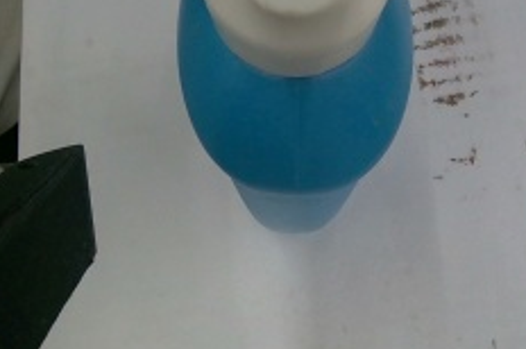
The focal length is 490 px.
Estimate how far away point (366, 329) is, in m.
0.245
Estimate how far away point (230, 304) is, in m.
0.250
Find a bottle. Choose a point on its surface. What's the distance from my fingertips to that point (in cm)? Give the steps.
Where the fingertips would meet: pixel (312, 164), depth ≈ 11.2 cm
Bottle: pixel (295, 48), depth ≈ 7.9 cm
Forward = object depth - fingertip depth = 7.9 - 11.2 = -3.3 cm
Right of the fingertips ≈ -0.5 cm
Down from the fingertips ≈ -2.0 cm
Distance = √(forward² + right² + down²) = √((-3.3)² + (-0.5)² + (-2.0)²) = 3.9 cm
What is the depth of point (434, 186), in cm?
26.0
